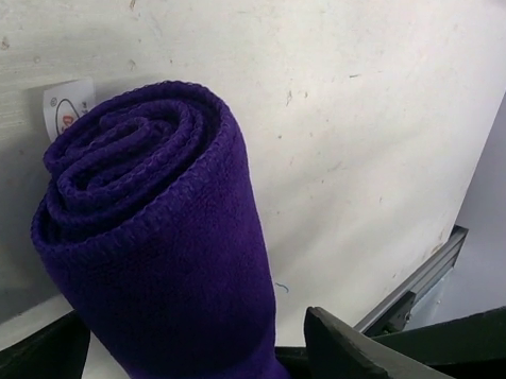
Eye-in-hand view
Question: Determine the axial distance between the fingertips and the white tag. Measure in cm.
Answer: roughly 4.2 cm

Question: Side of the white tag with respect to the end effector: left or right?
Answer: left

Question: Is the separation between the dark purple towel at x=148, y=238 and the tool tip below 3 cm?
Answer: no

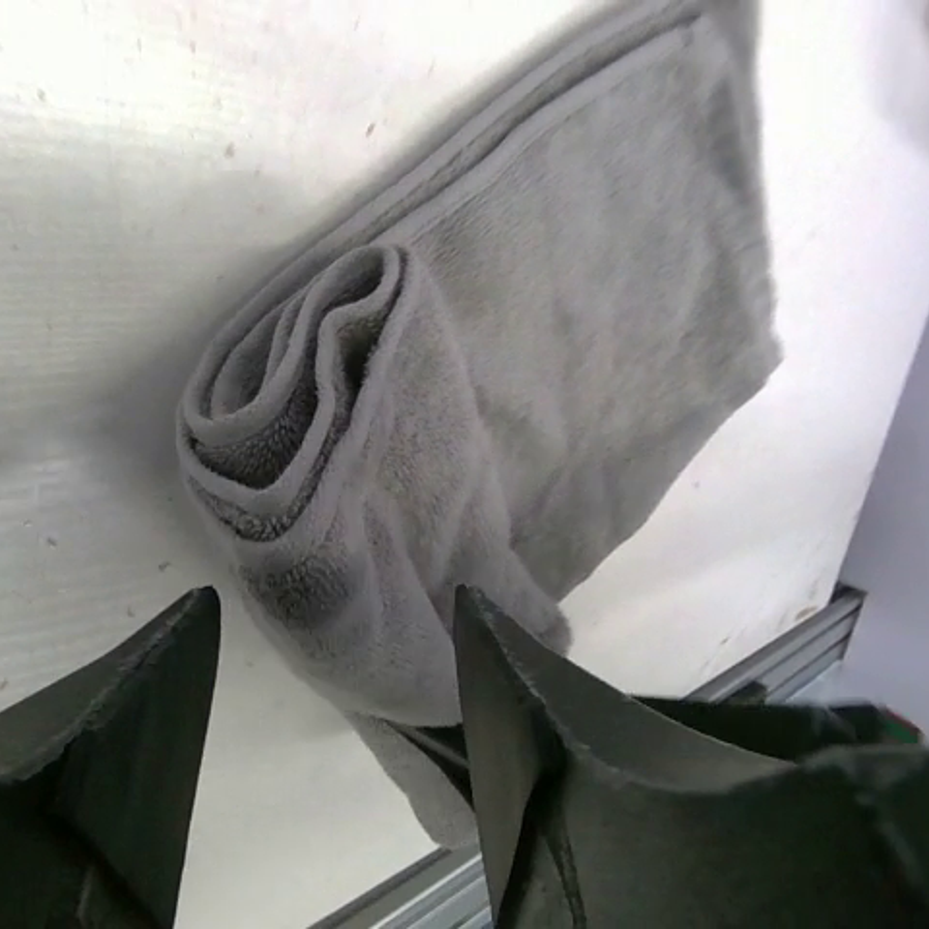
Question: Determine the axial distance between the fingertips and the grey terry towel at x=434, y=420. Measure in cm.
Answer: roughly 6.8 cm

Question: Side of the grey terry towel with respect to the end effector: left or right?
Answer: right

